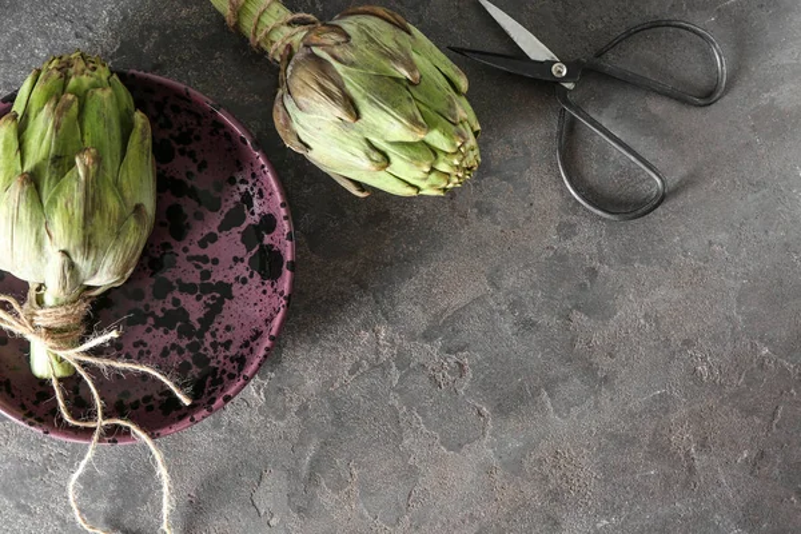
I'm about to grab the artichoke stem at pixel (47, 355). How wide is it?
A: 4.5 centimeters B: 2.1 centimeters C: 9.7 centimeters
B
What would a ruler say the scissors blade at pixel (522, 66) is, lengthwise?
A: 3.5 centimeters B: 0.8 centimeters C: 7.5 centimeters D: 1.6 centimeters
C
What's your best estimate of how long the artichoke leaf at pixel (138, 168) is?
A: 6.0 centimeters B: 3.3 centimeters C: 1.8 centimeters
A
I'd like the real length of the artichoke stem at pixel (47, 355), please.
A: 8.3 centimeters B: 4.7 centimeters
B
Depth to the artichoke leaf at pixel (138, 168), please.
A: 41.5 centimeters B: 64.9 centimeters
B
